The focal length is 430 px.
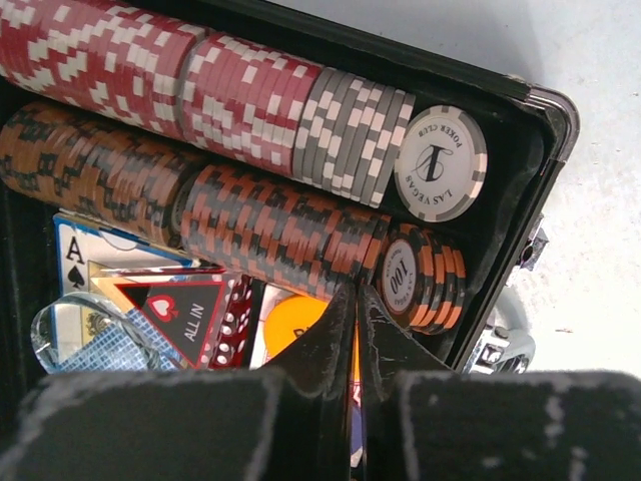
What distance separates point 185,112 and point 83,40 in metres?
0.039

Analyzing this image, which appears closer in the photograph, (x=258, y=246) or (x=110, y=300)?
(x=258, y=246)

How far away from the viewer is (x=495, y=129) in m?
0.131

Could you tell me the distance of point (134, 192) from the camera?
0.521 feet

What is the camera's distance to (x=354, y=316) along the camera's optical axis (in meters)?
0.111

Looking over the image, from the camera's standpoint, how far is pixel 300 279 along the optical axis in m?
0.154

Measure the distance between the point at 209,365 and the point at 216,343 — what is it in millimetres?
15

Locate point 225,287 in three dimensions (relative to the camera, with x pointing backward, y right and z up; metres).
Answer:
(-0.186, -0.039, -0.020)

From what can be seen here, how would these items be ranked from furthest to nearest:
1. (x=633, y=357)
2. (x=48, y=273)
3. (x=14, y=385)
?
(x=14, y=385), (x=48, y=273), (x=633, y=357)

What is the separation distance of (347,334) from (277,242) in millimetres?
62

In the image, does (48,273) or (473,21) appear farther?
(48,273)

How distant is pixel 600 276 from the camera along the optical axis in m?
0.170

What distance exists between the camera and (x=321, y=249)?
15.0 centimetres

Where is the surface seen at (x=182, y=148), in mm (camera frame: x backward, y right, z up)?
(-169, -52, 35)

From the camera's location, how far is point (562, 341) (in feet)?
0.611

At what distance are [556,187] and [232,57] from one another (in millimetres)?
128

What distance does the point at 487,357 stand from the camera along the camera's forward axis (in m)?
0.164
